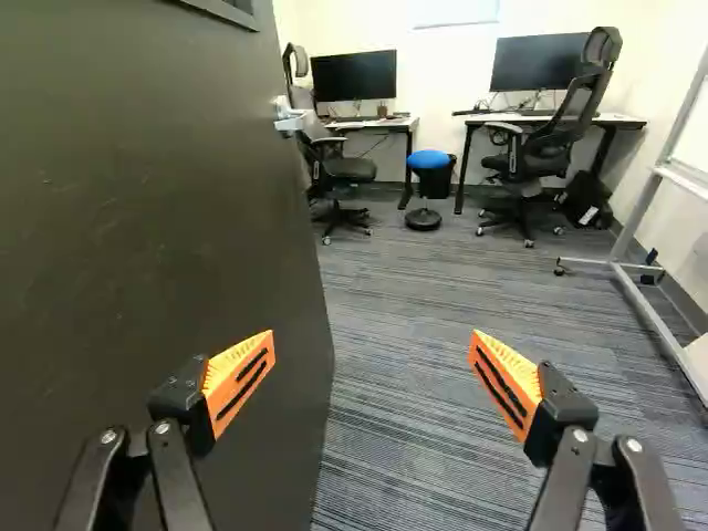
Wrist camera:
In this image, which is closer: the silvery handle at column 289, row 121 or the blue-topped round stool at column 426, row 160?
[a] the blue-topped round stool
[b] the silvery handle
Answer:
[b]
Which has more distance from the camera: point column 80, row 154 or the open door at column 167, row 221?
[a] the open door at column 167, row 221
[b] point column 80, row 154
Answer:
[a]
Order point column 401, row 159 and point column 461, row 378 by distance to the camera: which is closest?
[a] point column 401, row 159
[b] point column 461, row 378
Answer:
[b]
